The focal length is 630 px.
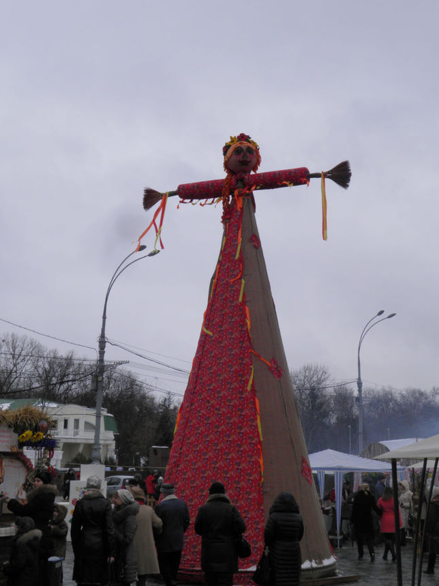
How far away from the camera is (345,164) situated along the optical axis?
955 centimetres

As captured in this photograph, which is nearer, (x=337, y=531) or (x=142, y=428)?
(x=337, y=531)

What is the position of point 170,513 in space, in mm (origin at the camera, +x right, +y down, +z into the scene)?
(-583, 2633, 7586)

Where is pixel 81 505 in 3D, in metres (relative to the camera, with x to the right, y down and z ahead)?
(-1.37, 2.12, 6.31)

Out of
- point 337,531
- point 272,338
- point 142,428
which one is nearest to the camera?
point 272,338

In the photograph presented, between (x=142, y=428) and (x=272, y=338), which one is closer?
(x=272, y=338)

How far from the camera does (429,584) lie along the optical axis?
9331mm

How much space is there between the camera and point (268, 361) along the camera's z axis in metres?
8.88

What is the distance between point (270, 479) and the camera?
325 inches

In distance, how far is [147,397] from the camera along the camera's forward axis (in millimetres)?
66730

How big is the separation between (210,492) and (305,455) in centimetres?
239

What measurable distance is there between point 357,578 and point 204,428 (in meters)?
3.06

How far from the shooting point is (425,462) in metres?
7.35

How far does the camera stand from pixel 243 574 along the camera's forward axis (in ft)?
25.9

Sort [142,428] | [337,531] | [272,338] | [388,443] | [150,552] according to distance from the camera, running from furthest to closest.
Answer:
[142,428] > [388,443] > [337,531] > [272,338] > [150,552]

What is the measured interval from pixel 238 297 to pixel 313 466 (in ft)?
26.8

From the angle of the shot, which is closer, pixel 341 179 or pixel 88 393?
pixel 341 179

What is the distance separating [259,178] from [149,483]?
982 cm

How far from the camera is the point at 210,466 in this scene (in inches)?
331

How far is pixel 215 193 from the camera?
9992mm

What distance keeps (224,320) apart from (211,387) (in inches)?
39.4

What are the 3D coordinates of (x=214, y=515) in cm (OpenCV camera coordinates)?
(-5, 224, 639)

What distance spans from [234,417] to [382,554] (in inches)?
270
